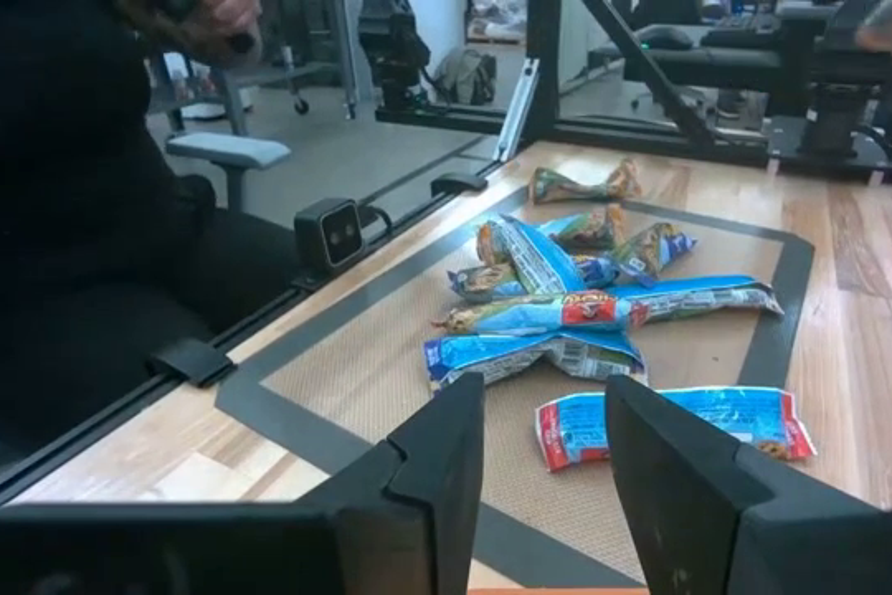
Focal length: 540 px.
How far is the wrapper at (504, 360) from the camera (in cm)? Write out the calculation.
Physical size: about 12.5 cm
Endpoints: (427, 363), (642, 355)
Size in pixels = sqrt((642 - 427)^2 + (363 - 355)^2) = 215 px
Distance = focal length * physical size / size in pixels = 540 * 12.5 / 215 = 31.4 cm
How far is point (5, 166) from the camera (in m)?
0.367
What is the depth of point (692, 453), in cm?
7.0
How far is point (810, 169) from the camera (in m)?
0.619
